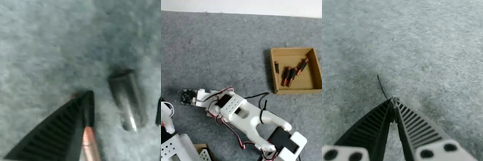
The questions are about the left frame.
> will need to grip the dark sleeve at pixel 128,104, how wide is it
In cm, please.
1.8 cm
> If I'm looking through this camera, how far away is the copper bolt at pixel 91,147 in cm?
13.4 cm
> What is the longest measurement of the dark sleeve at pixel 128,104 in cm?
3.7 cm
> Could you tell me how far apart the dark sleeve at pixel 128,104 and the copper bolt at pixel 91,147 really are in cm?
3.4 cm
